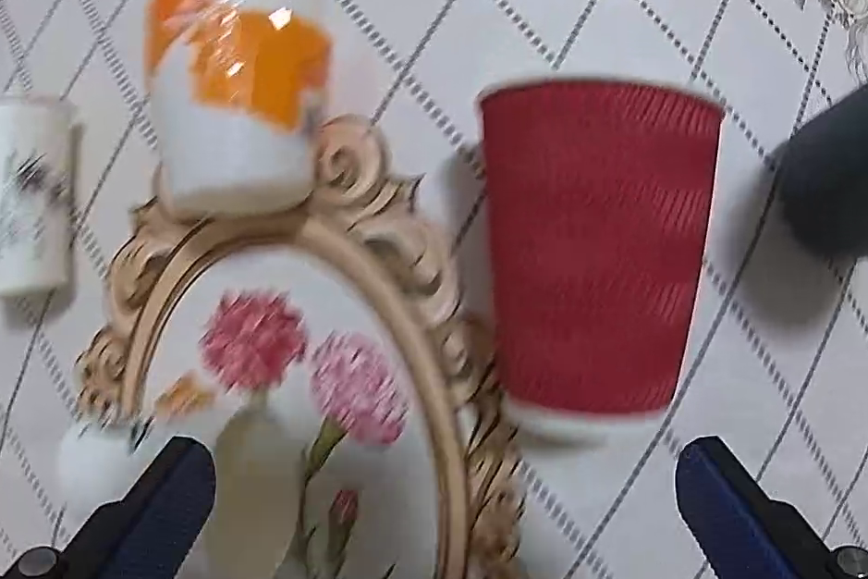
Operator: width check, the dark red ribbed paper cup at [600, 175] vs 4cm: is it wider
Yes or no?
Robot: Yes
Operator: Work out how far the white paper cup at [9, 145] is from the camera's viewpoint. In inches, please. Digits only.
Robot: 7.8
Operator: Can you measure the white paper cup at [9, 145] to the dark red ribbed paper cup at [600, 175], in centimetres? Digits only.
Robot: 24.6
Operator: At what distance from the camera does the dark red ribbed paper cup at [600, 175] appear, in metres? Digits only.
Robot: 0.161
